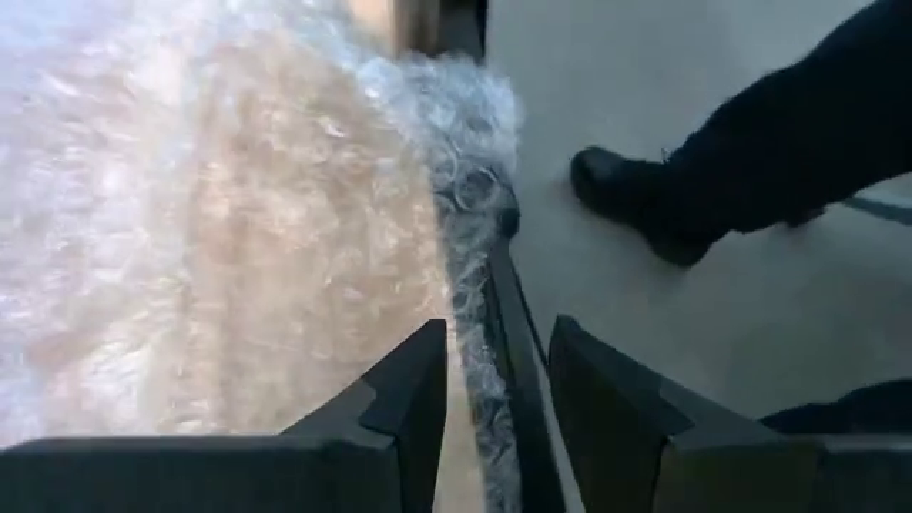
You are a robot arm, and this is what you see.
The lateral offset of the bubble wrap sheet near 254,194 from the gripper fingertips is 7.8 cm to the left.
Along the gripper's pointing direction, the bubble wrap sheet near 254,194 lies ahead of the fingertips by 5.2 cm.
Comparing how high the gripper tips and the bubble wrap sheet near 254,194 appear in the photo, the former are lower.
